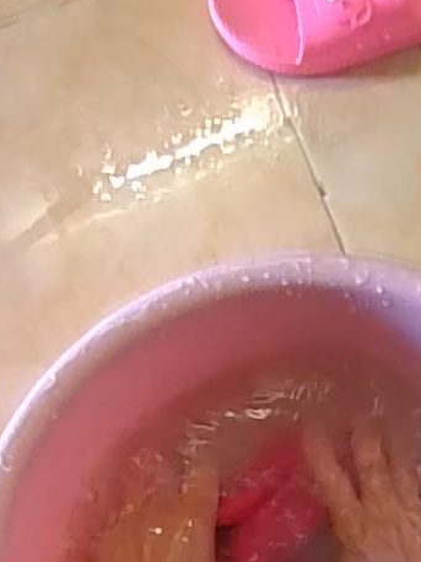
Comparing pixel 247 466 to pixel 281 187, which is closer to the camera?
pixel 247 466

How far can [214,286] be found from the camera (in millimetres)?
374

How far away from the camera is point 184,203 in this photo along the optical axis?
21.19 inches

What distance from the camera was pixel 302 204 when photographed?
0.529 metres

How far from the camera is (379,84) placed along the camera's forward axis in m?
0.539

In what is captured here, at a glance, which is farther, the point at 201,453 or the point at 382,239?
the point at 382,239

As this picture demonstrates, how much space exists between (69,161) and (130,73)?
0.247 ft

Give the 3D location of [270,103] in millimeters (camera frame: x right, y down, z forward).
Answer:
(45, -122, 547)

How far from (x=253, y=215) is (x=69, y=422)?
218mm

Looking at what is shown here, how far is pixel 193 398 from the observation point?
45.0 cm

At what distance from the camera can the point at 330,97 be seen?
1.780ft

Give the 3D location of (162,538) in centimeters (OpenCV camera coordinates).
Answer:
(-2.8, 14.2, 39.1)

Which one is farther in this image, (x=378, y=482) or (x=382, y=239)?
(x=382, y=239)

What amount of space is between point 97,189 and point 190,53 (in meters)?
0.117

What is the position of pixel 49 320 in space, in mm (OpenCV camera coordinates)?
(-110, 30, 525)

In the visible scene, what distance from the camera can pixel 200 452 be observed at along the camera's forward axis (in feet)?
1.457

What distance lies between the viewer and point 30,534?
1.244 ft

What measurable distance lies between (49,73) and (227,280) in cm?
26.4

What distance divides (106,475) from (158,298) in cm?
12.3

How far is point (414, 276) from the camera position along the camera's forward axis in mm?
362

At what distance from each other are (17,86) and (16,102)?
11 millimetres
